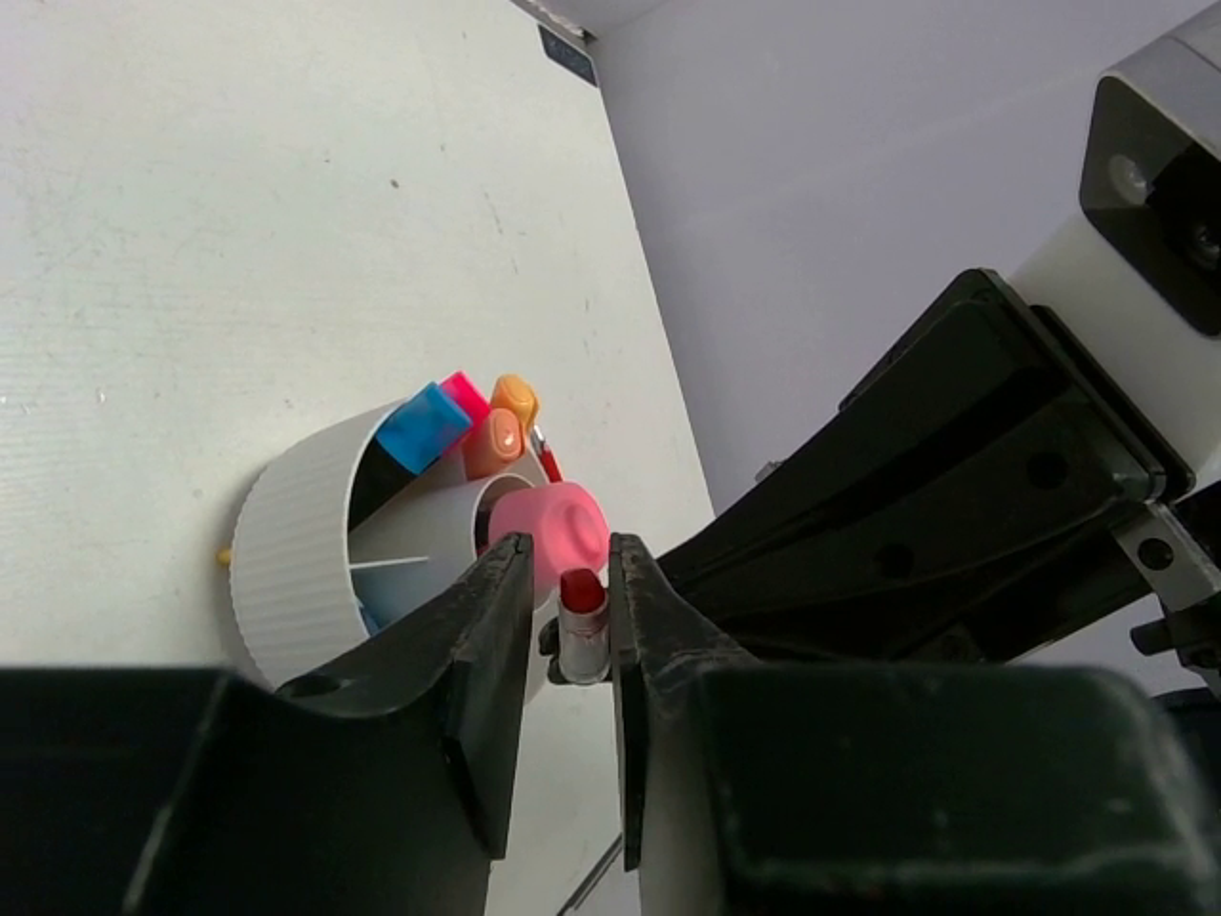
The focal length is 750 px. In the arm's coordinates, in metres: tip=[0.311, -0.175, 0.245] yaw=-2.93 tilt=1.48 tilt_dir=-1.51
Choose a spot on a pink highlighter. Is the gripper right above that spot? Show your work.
Pink highlighter: pixel (561, 516)
Going straight down, the gripper lands at: (14, 680)
Error right in the image: about 0.105 m
Error up in the image: about 0.067 m
Image right, in the arm's axes = (cos(yaw), sin(yaw)) = (cos(-2.93), sin(-2.93)) = (-0.978, -0.210)
Image up, in the arm's axes = (-sin(yaw), cos(yaw)) = (0.210, -0.978)
Move = error right * image right + error up * image up = 0.105 * (-0.978, -0.210) + 0.067 * (0.210, -0.978) = (-0.089, -0.088) m
New position = tip + move = (0.311, -0.175) + (-0.089, -0.088) = (0.222, -0.263) m
Distance to move = sqrt((-0.089)^2 + (-0.088)^2) = 0.125 m
Lined up (within 0.02 m)? 0.125 >= 0.02, so no
